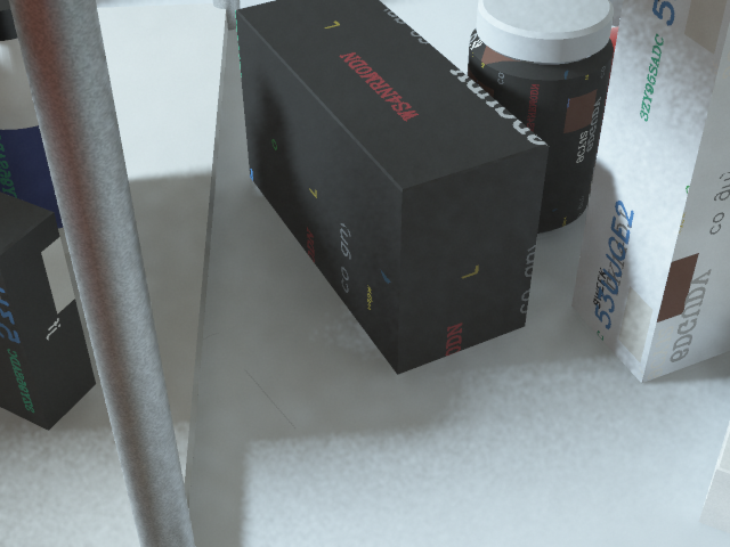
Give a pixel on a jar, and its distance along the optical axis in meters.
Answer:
[550, 86], 0.457 meters

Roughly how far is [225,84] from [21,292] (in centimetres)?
29.0

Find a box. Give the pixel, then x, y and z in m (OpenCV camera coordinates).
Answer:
(391, 173), at (0.010, -0.037, 0.392)

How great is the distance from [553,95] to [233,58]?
0.26 metres

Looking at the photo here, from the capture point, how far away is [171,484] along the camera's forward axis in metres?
0.31

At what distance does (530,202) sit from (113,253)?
21.2 centimetres

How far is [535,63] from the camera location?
1.493 feet

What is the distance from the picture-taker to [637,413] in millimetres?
431

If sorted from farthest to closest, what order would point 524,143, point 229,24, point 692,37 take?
point 229,24
point 524,143
point 692,37

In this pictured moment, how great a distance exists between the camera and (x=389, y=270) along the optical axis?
0.42 m

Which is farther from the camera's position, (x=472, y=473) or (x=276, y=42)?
(x=276, y=42)

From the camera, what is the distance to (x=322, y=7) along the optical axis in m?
0.49

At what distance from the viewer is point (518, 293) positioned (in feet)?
1.48

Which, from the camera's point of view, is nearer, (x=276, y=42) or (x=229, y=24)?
(x=276, y=42)

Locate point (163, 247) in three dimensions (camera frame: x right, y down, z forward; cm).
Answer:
(-9.3, -1.2, 48.8)

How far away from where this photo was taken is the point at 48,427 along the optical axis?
1.321 feet

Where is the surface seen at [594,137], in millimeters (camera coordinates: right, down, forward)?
(105, -63, 491)

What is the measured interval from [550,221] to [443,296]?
4.00 inches

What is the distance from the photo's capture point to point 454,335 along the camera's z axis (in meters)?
0.45
